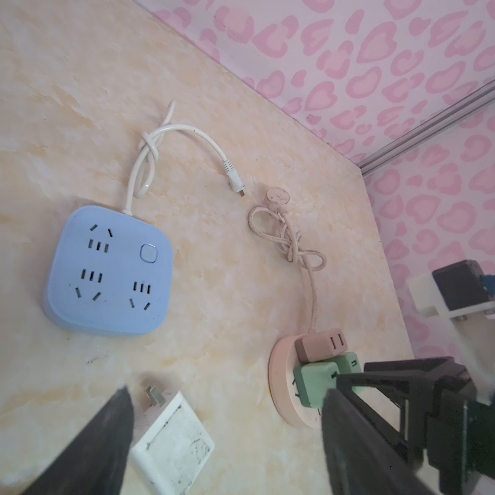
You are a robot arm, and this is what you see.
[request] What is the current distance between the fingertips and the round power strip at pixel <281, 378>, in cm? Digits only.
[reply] 25.0
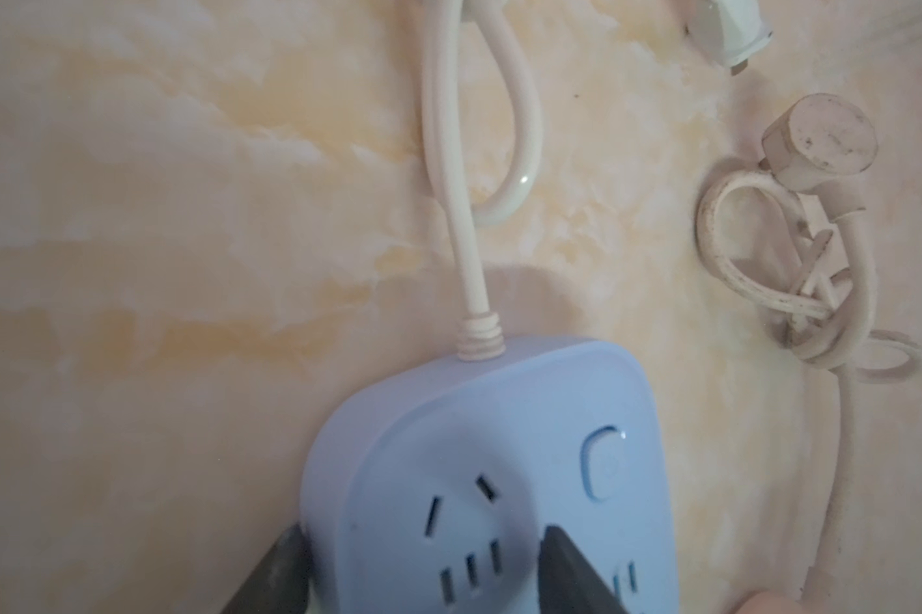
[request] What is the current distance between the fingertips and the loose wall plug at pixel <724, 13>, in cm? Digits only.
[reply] 20.9
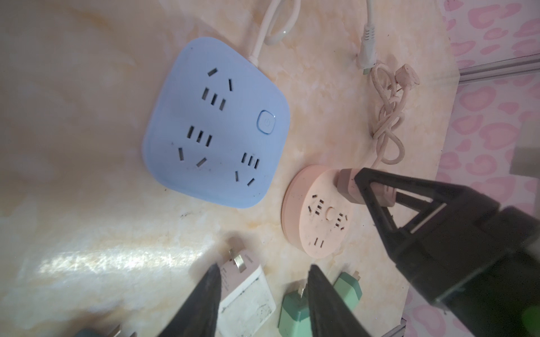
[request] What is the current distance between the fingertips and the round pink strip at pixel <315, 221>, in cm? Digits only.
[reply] 12.3
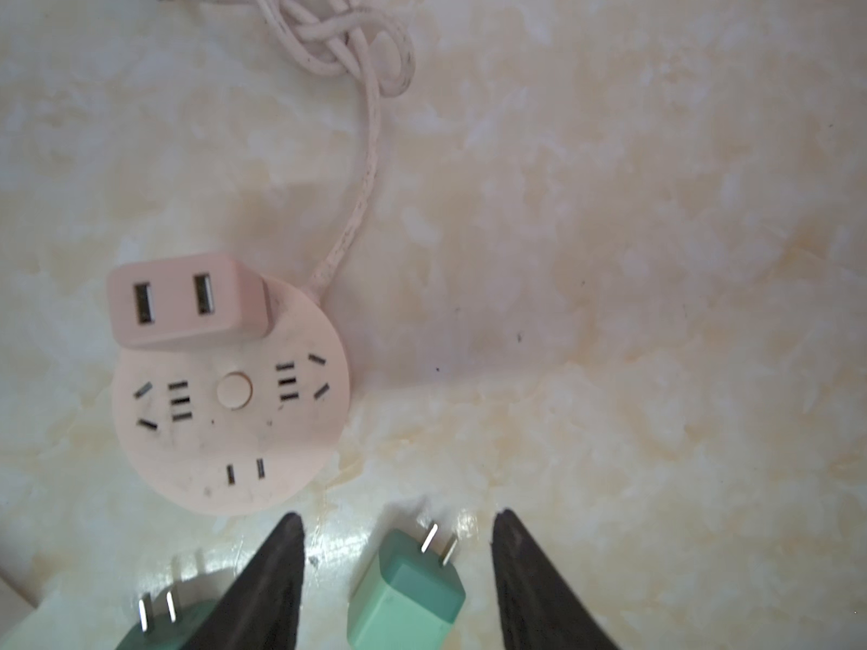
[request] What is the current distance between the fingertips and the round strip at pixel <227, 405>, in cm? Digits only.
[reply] 9.9
